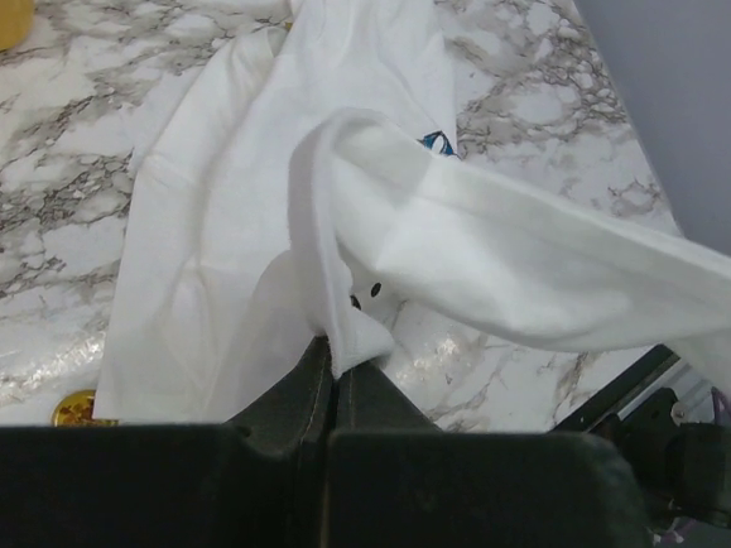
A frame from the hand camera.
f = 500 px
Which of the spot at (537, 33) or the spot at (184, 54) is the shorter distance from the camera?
the spot at (184, 54)
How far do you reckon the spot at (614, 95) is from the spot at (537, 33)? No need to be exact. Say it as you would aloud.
five inches
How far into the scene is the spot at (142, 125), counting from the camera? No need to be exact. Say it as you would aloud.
sixteen inches
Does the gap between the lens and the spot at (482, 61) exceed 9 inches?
yes
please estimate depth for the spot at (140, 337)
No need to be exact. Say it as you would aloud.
fifteen inches
